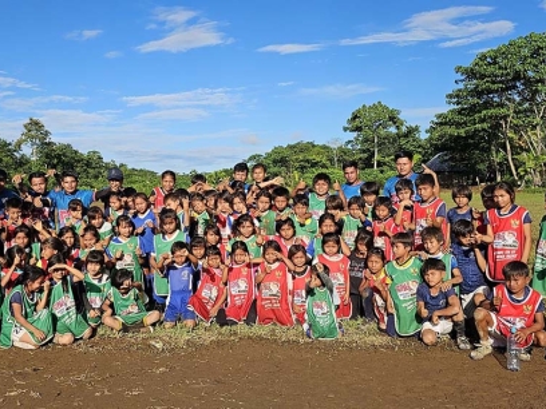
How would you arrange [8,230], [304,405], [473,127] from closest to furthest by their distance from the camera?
[304,405], [8,230], [473,127]

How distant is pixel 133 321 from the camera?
6.19 metres

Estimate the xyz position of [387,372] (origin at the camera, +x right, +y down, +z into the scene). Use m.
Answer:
(1.00, 1.48, 5.05)

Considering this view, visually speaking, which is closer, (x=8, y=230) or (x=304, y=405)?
(x=304, y=405)

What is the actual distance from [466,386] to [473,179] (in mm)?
44108

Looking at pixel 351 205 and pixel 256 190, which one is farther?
pixel 256 190

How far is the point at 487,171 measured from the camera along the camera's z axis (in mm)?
43997

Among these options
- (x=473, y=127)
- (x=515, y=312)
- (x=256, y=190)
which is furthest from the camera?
(x=473, y=127)

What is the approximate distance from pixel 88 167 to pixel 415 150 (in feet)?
88.8

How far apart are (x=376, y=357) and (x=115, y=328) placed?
2773 mm

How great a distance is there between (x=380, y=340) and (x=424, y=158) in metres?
44.6

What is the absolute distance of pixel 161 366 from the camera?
5064 millimetres

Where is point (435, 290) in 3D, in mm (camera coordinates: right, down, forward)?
(1648, 884, 5905)

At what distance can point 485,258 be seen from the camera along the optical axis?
20.3ft

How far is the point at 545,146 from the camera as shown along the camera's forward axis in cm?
4052

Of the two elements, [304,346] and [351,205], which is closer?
[304,346]

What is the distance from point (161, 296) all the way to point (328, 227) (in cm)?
218

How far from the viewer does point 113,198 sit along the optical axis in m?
7.55

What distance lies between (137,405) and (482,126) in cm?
3564

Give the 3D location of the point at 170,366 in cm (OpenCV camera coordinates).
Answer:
(-94, 150, 507)

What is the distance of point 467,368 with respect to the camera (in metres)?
5.16

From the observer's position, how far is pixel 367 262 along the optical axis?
21.0 feet

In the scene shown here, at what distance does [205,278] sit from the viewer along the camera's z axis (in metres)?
6.53
